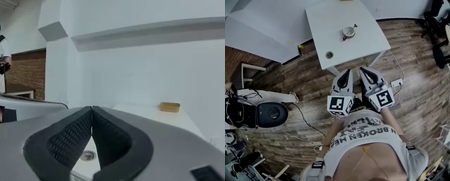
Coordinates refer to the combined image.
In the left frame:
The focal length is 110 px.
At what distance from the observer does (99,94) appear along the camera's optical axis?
120.3 cm

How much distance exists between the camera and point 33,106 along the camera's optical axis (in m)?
0.096

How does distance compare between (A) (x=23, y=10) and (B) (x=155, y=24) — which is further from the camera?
(A) (x=23, y=10)

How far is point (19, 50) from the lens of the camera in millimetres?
1533

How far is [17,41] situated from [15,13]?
41.23 inches

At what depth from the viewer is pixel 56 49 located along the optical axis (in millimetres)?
1092

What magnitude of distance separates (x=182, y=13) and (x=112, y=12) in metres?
0.637

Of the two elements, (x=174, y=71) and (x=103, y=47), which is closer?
(x=174, y=71)

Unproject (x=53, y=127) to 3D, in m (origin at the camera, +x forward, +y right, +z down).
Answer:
(0.071, -0.040, 0.029)

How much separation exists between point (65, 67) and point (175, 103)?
1.148 m

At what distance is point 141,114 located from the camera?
87.3cm

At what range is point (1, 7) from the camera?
1.613 meters

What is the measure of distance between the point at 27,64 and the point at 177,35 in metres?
2.493

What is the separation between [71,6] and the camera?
935 mm

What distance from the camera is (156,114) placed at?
0.857 m

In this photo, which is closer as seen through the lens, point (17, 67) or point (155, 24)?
point (155, 24)

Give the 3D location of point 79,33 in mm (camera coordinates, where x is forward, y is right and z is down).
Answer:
(977, -343, -601)
